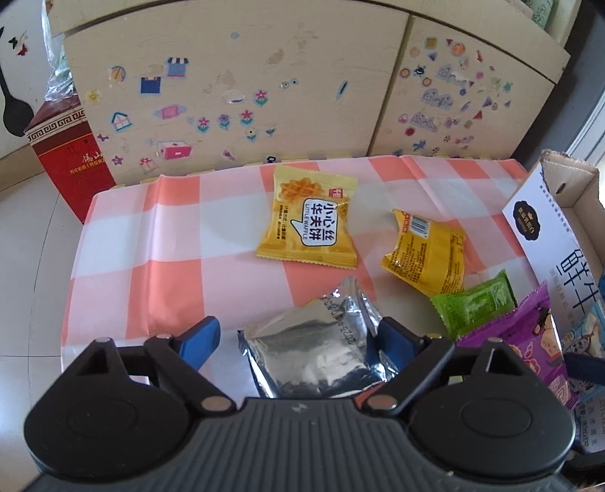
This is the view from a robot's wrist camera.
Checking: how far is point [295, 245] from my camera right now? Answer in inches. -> 7.5 in, roughly.
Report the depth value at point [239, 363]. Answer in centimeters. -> It's about 14.9 cm away.
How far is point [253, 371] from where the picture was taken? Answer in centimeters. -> 12.6 cm, roughly.
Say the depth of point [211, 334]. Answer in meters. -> The depth is 0.128 m.
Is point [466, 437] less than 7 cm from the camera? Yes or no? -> yes
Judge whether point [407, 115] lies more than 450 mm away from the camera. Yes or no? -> no
